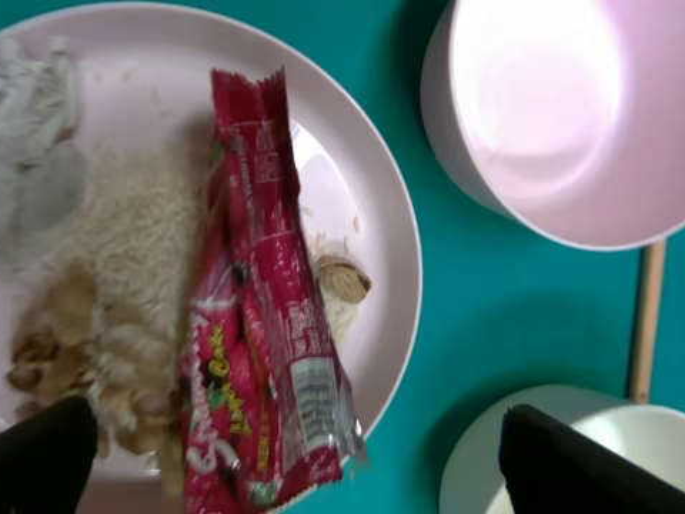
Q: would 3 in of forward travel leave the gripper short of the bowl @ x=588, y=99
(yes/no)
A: yes
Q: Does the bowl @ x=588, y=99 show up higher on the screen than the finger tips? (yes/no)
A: Yes.
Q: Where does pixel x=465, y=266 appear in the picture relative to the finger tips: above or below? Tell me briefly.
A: In the picture, pixel x=465, y=266 is above the finger tips.
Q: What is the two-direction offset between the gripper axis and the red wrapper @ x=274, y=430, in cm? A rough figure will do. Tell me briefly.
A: Move 1 cm left and 5 cm down.
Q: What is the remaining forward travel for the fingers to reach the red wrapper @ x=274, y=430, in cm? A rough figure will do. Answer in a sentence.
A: The along-axis distance from the fingertips to the red wrapper @ x=274, y=430 works out to 4 cm.
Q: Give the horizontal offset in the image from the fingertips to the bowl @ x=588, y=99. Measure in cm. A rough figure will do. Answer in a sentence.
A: The sideways correction needed to align the end effector with the bowl @ x=588, y=99 is 12 cm right.
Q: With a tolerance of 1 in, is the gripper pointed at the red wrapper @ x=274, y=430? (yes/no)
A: no
